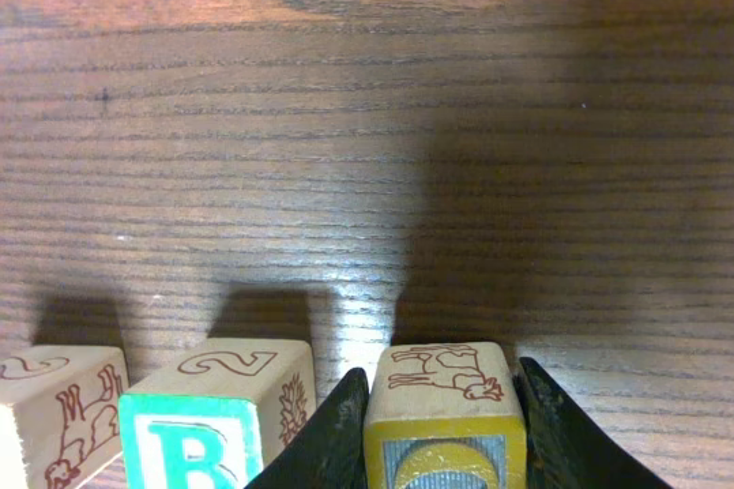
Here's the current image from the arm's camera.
The block @ x=443, y=427 is located 1.5 cm from the end effector's fingertips.
